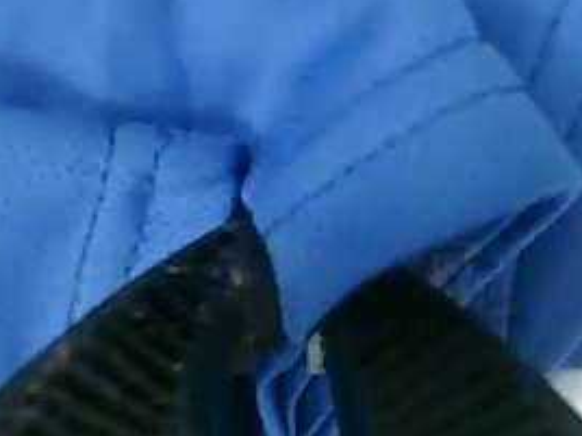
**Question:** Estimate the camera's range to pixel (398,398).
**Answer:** 103 mm

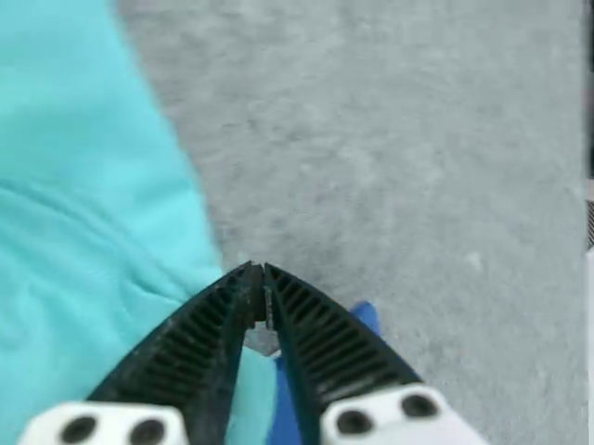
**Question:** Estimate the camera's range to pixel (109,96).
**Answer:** 134 mm

